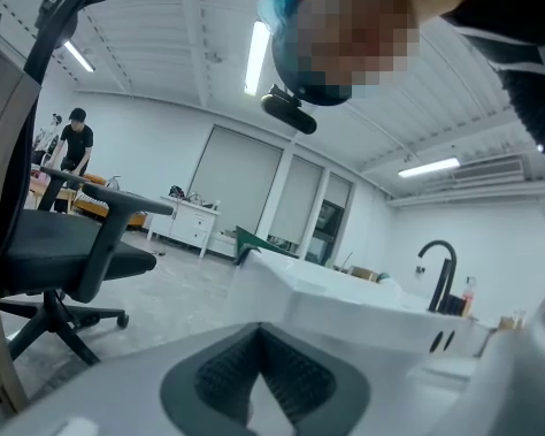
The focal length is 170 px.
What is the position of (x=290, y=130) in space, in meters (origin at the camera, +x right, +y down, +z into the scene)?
(0.367, -1.704, 3.239)

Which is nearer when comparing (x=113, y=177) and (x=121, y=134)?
(x=113, y=177)

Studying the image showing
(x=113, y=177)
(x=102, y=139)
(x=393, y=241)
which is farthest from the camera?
(x=393, y=241)

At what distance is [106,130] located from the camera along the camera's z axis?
96.96 inches

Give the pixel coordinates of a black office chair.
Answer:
[54,253]

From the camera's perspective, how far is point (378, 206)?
3.97 metres

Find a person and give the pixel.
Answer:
(70,145)

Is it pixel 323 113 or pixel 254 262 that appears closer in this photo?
pixel 254 262

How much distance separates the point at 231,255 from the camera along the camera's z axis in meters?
3.02

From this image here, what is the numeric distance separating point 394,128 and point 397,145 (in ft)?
1.41

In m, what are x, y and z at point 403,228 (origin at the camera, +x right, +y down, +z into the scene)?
(3.186, 0.185, 3.760)

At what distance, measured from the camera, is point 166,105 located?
284.7 centimetres

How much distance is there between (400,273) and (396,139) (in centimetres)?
280.8

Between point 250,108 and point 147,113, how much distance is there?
2084 millimetres

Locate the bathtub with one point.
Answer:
(342, 293)

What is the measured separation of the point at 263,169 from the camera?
3421 mm

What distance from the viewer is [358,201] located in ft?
12.44

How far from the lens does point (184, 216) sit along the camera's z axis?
7.863 ft

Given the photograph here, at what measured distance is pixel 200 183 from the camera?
3.07 meters

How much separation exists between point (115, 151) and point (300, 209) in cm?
395.7
